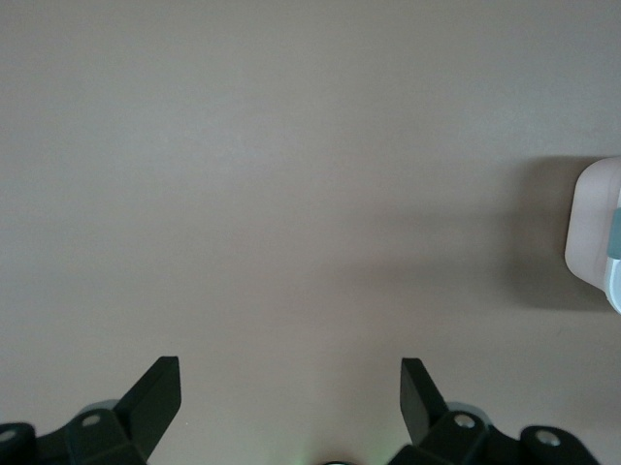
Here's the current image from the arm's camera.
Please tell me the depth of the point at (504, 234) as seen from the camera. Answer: About 24.6 in.
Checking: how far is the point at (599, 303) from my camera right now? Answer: It's roughly 25.2 in from the lens.
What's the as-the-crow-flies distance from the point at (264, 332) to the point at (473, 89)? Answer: The distance is about 20.9 in.
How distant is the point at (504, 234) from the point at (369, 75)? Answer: Around 13.5 in, point to point.
